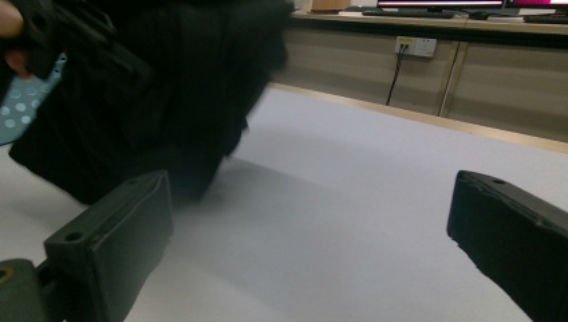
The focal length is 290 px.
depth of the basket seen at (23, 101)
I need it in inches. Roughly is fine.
13 in
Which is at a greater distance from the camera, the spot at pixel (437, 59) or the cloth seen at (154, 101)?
the spot at pixel (437, 59)
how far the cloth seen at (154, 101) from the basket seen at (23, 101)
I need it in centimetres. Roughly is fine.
26 cm
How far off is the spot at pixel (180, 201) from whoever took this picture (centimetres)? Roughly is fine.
25 cm
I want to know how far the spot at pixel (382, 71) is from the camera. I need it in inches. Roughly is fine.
57 in
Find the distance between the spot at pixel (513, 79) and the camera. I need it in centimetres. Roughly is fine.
119 cm
